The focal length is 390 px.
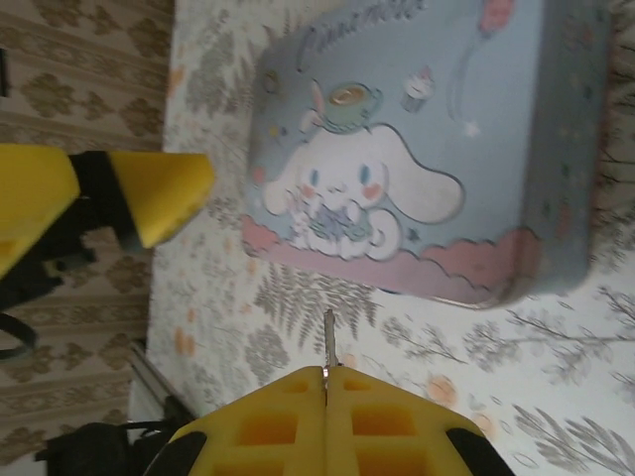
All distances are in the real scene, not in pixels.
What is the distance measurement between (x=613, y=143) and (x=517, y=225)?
8.4cm

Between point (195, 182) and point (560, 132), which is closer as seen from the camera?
point (560, 132)

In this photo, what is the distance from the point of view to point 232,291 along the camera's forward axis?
0.411 m

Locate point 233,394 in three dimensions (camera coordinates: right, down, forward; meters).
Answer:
(-0.090, 0.162, 0.399)

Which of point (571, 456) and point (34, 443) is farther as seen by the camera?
point (34, 443)

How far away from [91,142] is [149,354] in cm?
36.7

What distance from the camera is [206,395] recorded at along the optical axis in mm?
448

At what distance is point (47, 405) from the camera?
2.078ft

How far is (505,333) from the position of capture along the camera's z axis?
188 millimetres

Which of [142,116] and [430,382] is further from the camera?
[142,116]

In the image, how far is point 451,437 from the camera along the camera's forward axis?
0.060 m

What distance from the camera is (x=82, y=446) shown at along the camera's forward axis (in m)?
0.377

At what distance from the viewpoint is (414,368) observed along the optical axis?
22.8cm

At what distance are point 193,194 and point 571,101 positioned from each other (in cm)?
17.3

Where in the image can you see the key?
(328, 342)

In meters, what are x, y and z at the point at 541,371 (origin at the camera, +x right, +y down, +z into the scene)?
(0.100, 0.061, 0.175)

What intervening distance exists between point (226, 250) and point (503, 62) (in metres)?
0.354

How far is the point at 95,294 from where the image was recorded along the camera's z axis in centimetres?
66.5
